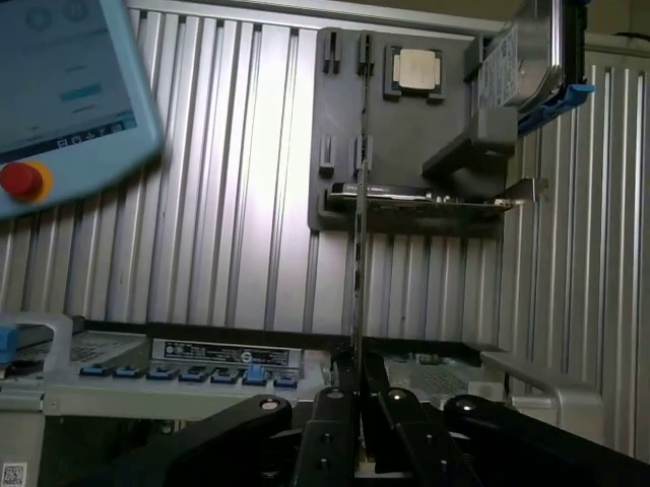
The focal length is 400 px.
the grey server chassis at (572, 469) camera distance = 0.078 m
